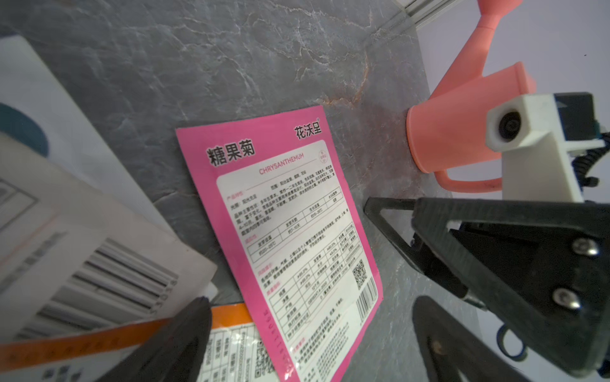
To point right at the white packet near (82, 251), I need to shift 8.0 centimetres left and 3.6 centimetres up.
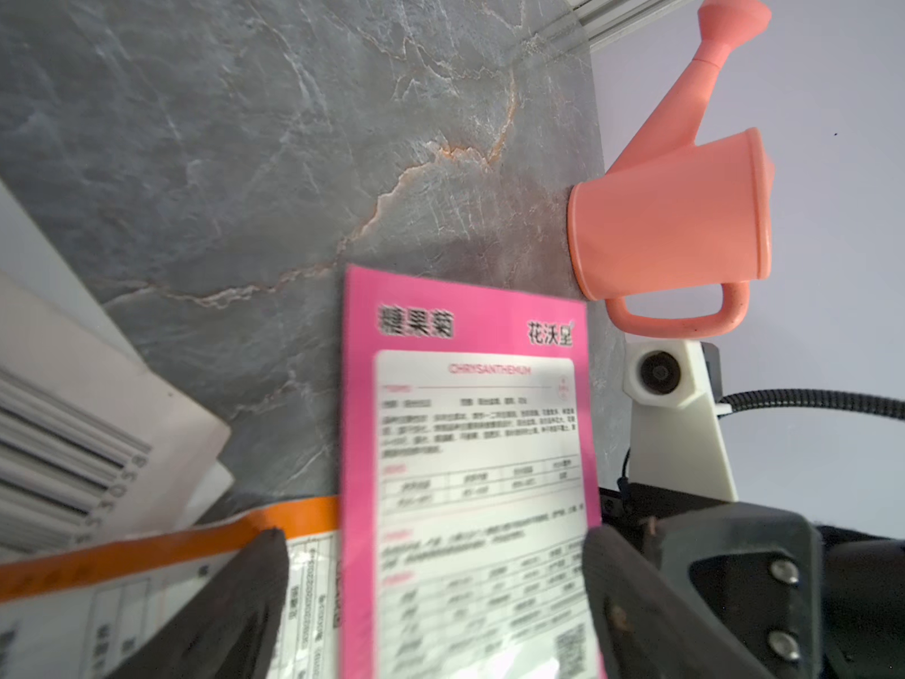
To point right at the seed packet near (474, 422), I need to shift 1.6 centimetres right and 0.6 centimetres up.
